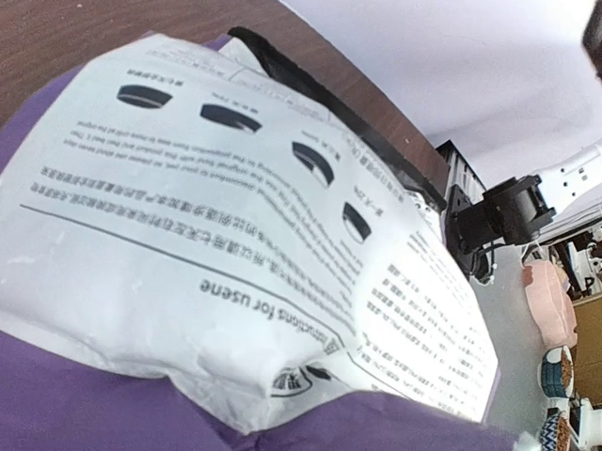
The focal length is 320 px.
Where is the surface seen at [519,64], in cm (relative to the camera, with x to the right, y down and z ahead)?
(36.3, -29.6, 40.9)

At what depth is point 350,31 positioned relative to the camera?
500mm

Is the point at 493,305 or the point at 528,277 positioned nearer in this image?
the point at 493,305

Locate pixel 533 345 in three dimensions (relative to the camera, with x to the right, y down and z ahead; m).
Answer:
(0.460, 0.225, 0.511)

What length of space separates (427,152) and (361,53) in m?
0.224

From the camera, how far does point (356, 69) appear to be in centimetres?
49.4

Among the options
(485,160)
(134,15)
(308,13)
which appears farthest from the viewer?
(485,160)

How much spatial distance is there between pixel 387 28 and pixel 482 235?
39.0 cm

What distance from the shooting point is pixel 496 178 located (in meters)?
0.592

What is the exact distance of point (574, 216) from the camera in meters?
0.518

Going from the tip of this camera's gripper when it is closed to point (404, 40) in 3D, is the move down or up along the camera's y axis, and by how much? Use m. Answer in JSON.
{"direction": "up", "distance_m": 0.399}

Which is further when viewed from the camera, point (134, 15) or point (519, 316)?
point (519, 316)

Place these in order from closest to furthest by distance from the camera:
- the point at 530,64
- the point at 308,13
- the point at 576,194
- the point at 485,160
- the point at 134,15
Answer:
the point at 134,15 → the point at 576,194 → the point at 530,64 → the point at 308,13 → the point at 485,160

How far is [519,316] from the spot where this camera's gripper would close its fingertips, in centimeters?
58.8

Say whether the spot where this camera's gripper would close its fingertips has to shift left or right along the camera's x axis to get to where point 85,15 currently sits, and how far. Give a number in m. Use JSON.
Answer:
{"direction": "left", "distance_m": 0.255}

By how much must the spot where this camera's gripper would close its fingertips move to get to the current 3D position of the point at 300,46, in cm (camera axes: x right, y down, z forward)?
(-1.4, -34.0, 33.1)

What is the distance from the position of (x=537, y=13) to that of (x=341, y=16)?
0.349 metres

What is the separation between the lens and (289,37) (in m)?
0.418

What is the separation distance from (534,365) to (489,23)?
64.1cm

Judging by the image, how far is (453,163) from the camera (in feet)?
1.827

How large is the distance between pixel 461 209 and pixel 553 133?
10.33 inches

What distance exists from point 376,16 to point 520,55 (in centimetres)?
26.3

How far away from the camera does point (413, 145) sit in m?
0.490

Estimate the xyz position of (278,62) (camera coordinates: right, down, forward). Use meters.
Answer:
(-0.024, -0.137, 0.224)

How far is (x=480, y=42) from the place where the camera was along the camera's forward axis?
0.417 m

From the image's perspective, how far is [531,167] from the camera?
1.741 feet

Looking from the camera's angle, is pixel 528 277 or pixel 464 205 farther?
pixel 528 277
